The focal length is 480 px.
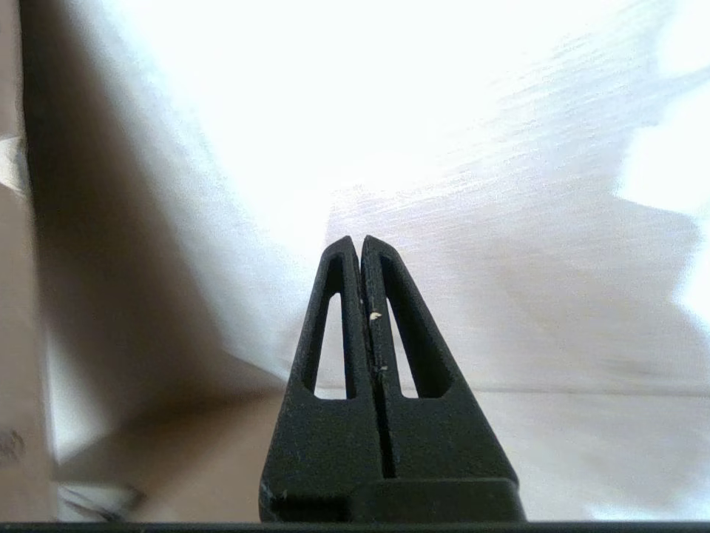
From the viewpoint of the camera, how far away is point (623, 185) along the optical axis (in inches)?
5.09

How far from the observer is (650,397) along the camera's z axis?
0.147 meters

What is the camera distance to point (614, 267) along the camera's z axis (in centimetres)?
13.8

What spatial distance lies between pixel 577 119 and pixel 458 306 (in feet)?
0.230

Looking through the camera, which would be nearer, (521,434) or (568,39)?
(568,39)

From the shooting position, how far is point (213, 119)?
19.1 cm

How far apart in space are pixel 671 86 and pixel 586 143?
2.1 cm

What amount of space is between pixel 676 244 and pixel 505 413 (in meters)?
0.081

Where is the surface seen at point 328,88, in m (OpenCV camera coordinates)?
(-0.009, -0.060, 0.160)

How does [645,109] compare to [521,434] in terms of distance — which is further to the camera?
[521,434]

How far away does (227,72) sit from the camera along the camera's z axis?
7.00 inches

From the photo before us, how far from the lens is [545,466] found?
0.574ft

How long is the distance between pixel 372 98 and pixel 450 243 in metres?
0.054

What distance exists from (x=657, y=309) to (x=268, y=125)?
13.9 centimetres

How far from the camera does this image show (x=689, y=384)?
5.49 inches

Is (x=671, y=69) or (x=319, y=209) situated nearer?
(x=671, y=69)

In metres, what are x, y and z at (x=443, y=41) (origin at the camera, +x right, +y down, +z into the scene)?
(0.025, -0.064, 0.137)

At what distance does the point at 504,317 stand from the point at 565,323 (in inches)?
0.72

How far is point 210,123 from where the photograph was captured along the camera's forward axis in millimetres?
192

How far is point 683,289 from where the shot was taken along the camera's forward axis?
0.431 feet

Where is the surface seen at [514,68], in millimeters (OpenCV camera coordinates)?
(43, -53, 131)
